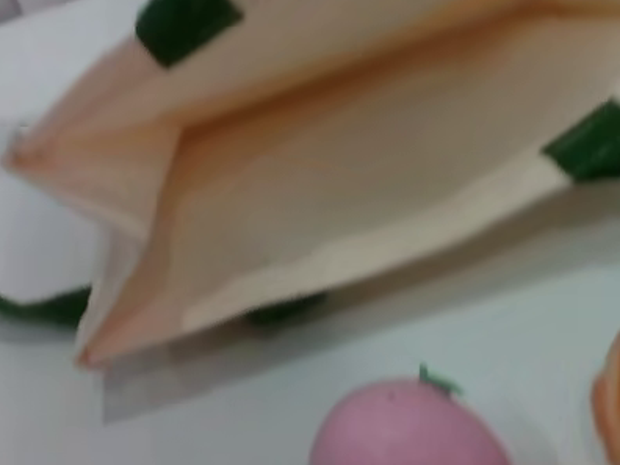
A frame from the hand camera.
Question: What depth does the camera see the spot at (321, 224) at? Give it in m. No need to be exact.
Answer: ~0.44 m

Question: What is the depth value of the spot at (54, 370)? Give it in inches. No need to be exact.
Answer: ~17 in

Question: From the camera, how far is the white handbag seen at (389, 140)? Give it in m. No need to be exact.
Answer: ~0.47 m

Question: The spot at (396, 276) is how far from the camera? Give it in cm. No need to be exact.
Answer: ~43 cm

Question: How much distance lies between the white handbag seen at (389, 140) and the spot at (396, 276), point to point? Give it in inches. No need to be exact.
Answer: ~3 in

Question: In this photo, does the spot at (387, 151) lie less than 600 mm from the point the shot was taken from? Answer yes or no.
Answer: Yes

